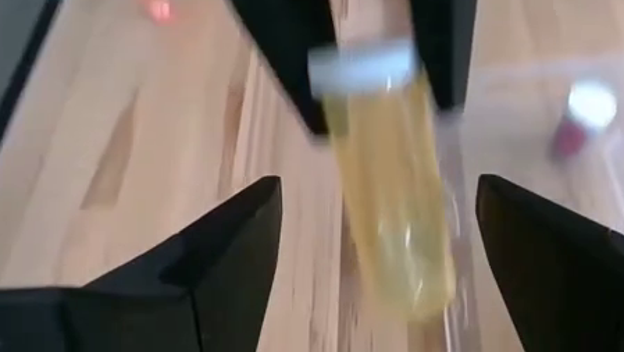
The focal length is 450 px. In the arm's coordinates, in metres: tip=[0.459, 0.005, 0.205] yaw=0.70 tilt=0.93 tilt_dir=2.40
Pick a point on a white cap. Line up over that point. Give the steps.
White cap: at (366, 68)
Spot straight below the gripper: (386, 191)
Error right in the image ~ -0.001 m
Error up in the image ~ 0.017 m
Image right, in the arm's axes = (cos(yaw), sin(yaw)) = (cos(0.70), sin(0.70)) = (0.765, 0.644)
Image up, in the arm's axes = (-sin(yaw), cos(yaw)) = (-0.644, 0.765)
Move = error right * image right + error up * image up = -0.001 * (0.765, 0.644) + 0.017 * (-0.644, 0.765) = (-0.012, 0.012) m
Target = tip + move = (0.459, 0.005) + (-0.012, 0.012) = (0.447, 0.017) m
Length of the move = sqrt((-0.012)**2 + 0.012**2) = 0.017 m
Lined up already (within 0.02 m)? 0.017 < 0.02, so yes
